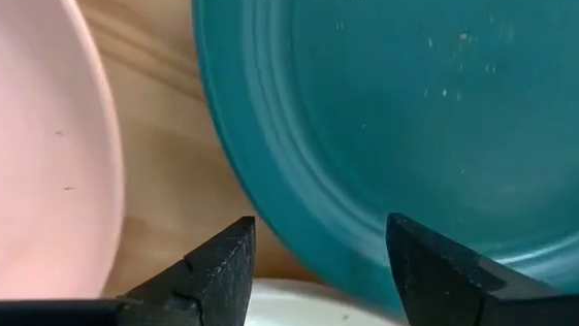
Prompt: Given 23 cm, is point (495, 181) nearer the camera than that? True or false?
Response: true

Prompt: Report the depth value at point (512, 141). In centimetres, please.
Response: 12 cm

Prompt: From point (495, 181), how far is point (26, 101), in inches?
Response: 6 in

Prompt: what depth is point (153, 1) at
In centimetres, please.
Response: 11 cm

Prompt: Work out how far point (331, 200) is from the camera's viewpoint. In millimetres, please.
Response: 120 mm

